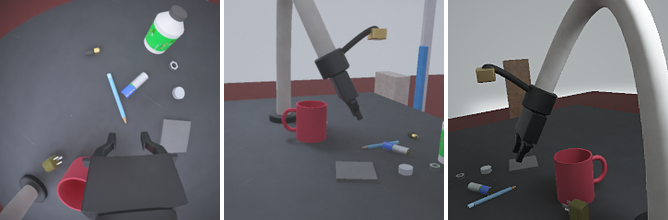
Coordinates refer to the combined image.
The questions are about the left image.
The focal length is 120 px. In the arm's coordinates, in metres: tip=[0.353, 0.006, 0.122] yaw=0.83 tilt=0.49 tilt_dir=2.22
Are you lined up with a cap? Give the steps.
Cap: pixel (178, 93)
Going straight down, the gripper lands at: (122, 127)
Error right in the picture ≈ 0.130 m
Error up in the picture ≈ 0.073 m
Picture right, in the arm's axes = (cos(yaw), sin(yaw)) = (cos(0.83), sin(0.83)) = (0.675, 0.738)
Picture up, in the arm's axes = (-sin(yaw), cos(yaw)) = (-0.738, 0.675)
Move = error right × picture right + error up × picture up = 0.130 × (0.675, 0.738) + 0.073 × (-0.738, 0.675) = (0.034, 0.145) m
New position = tip + move = (0.353, 0.006) + (0.034, 0.145) = (0.387, 0.151) m
Length of the move = √(0.034² + 0.145²) = 0.149 m
Lined up (within 0.02 m)? 0.149 ≥ 0.02, so no
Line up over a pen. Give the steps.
Pen: pixel (117, 97)
Going straight down, the gripper lands at: (122, 127)
Error right in the picture ≈ -0.011 m
Error up in the picture ≈ 0.063 m
Picture right, in the arm's axes = (cos(yaw), sin(yaw)) = (cos(0.83), sin(0.83)) = (0.675, 0.738)
Picture up, in the arm's axes = (-sin(yaw), cos(yaw)) = (-0.738, 0.675)
Move = error right × picture right + error up × picture up = -0.011 × (0.675, 0.738) + 0.063 × (-0.738, 0.675) = (-0.054, 0.034) m
New position = tip + move = (0.353, 0.006) + (-0.054, 0.034) = (0.299, 0.040) m
Length of the move = √((-0.054)² + 0.034²) = 0.064 m
Already lined up (within 0.02 m)? 0.064 ≥ 0.02, so no
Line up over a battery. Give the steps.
Battery: pixel (134, 85)
Going straight down, the gripper lands at: (122, 127)
Error right in the picture ≈ 0.024 m
Error up in the picture ≈ 0.087 m
Picture right, in the arm's axes = (cos(yaw), sin(yaw)) = (cos(0.83), sin(0.83)) = (0.675, 0.738)
Picture up, in the arm's axes = (-sin(yaw), cos(yaw)) = (-0.738, 0.675)
Move = error right × picture right + error up × picture up = 0.024 × (0.675, 0.738) + 0.087 × (-0.738, 0.675) = (-0.048, 0.076) m
New position = tip + move = (0.353, 0.006) + (-0.048, 0.076) = (0.305, 0.082) m
Length of the move = √((-0.048)² + 0.076²) = 0.090 m
Already lined up (within 0.02 m)? 0.090 ≥ 0.02, so no
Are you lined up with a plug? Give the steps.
Plug: pixel (91, 51)
Going straight down, the gripper lands at: (122, 127)
Error right in the picture ≈ -0.063 m
Error up in the picture ≈ 0.163 m
Picture right, in the arm's axes = (cos(yaw), sin(yaw)) = (cos(0.83), sin(0.83)) = (0.675, 0.738)
Picture up, in the arm's axes = (-sin(yaw), cos(yaw)) = (-0.738, 0.675)
Move = error right × picture right + error up × picture up = -0.063 × (0.675, 0.738) + 0.163 × (-0.738, 0.675) = (-0.163, 0.064) m
New position = tip + move = (0.353, 0.006) + (-0.163, 0.064) = (0.190, 0.070) m
Length of the move = √((-0.163)² + 0.064²) = 0.175 m
Lined up (within 0.02 m)? 0.175 ≥ 0.02, so no
